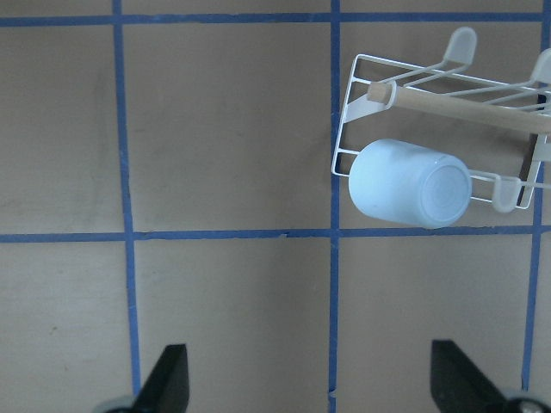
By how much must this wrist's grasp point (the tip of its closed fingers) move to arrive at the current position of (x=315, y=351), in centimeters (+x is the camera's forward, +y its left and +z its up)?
(32.5, -3.5, -11.8)

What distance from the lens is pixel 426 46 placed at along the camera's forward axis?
442 millimetres

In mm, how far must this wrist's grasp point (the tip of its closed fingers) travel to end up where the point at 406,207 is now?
187

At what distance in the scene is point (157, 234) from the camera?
18.27 inches

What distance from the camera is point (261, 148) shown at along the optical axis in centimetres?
45.3

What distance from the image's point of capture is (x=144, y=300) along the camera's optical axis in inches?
18.64

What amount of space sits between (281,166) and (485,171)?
236mm

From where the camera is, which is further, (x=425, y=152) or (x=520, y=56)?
(x=520, y=56)

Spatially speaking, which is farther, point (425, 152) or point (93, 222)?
point (93, 222)

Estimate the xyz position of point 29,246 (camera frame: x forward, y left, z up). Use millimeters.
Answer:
(463, 287, -46)

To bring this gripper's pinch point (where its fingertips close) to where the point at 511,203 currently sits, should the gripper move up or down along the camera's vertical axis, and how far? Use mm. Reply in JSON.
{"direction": "up", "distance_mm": 60}

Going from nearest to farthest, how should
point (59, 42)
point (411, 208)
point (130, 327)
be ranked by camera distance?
1. point (411, 208)
2. point (59, 42)
3. point (130, 327)

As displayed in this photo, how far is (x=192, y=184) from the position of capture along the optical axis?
45.7cm

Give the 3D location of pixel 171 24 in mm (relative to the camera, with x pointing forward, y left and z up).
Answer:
(435, 115, 198)

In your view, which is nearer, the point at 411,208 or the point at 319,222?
the point at 411,208

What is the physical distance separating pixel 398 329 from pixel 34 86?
1.649 ft

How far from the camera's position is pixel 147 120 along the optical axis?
44.7 cm

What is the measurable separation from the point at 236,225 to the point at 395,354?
0.249 metres

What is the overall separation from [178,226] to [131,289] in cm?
9.5

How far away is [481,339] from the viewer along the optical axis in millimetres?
486

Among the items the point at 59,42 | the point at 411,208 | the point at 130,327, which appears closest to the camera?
the point at 411,208

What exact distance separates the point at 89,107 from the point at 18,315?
0.261 metres

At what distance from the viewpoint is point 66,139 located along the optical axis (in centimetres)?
44.9

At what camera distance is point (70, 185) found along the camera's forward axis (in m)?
0.455

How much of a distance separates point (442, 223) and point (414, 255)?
170 mm

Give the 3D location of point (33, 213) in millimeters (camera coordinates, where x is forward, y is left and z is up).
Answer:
(459, 280, -8)

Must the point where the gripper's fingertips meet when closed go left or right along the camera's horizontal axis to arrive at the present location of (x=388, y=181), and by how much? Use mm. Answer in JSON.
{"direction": "right", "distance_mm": 79}
